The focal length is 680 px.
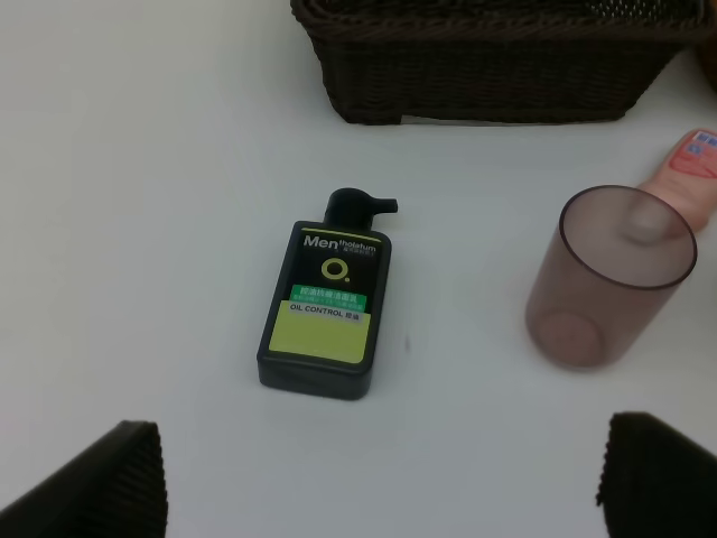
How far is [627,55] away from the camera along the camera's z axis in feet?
1.56

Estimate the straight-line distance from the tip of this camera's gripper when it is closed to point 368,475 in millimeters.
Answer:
256

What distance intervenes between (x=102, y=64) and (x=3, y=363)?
0.27m

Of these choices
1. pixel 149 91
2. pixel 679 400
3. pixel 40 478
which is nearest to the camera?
pixel 40 478

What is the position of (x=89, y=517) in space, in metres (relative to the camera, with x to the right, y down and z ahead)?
(-0.037, 0.033, 0.093)

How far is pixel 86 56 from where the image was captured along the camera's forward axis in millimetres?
555

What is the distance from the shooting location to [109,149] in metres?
0.50

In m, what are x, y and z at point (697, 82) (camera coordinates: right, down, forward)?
(0.282, -0.162, 0.581)

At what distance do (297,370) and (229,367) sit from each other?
0.181 feet

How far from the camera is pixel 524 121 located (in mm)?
535

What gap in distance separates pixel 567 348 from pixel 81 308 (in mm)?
291

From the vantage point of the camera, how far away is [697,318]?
43.8 centimetres

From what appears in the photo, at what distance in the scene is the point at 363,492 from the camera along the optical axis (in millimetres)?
361

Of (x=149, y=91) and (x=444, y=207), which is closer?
(x=444, y=207)

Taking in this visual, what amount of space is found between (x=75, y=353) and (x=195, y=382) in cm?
7.3

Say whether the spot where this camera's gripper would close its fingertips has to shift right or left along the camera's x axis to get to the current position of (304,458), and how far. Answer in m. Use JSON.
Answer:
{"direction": "left", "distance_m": 0.036}

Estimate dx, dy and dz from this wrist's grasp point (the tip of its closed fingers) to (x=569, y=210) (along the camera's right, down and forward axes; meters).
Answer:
(0.104, -0.063, 0.234)

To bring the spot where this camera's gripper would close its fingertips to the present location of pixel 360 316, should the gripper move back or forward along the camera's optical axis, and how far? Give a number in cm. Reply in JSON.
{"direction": "forward", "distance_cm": 25.9}

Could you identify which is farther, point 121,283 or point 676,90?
point 676,90

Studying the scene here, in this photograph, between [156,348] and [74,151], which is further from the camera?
[74,151]

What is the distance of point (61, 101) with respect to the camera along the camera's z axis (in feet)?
1.72

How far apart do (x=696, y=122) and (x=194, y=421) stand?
449mm

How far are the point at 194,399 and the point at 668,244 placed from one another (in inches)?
10.54

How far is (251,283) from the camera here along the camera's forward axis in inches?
17.19

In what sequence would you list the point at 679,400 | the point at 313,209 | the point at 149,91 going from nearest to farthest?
the point at 679,400, the point at 313,209, the point at 149,91

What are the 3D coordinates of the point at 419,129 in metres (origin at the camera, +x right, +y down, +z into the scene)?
(0.043, -0.112, 0.529)

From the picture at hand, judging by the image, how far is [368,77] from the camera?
0.48m
